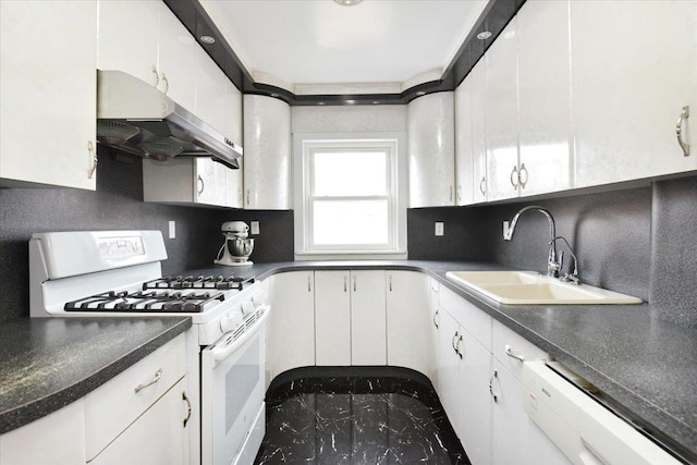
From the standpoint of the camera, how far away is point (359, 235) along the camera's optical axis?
123 inches

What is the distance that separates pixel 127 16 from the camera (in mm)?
1340

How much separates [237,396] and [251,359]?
0.20 m

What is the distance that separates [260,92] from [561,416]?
9.02 feet

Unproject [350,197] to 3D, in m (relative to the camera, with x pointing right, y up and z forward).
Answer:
(0.02, 0.32, 3.12)

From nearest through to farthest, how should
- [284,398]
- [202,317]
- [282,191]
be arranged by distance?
[202,317] < [284,398] < [282,191]

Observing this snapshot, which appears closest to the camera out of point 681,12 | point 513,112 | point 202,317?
point 681,12

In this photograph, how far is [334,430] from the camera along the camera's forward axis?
195 centimetres

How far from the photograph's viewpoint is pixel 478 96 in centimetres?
217

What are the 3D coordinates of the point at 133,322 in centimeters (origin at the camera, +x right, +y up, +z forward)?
(-69, -29, 108)

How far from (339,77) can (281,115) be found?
1.87ft

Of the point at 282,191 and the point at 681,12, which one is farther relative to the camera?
the point at 282,191

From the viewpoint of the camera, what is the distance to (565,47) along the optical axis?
50.1 inches

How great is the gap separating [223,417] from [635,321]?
145cm

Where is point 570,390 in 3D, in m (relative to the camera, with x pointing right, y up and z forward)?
(0.47, -0.33, 0.72)

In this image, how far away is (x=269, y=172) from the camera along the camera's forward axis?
276 cm

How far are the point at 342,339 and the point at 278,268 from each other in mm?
742

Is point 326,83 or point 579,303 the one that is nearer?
point 579,303

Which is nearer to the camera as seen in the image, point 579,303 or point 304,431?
point 579,303

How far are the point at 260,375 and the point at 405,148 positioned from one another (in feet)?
7.14

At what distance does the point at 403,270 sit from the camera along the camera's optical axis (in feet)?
8.57

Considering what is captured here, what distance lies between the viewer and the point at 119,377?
0.81 m

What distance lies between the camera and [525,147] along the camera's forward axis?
1592 millimetres
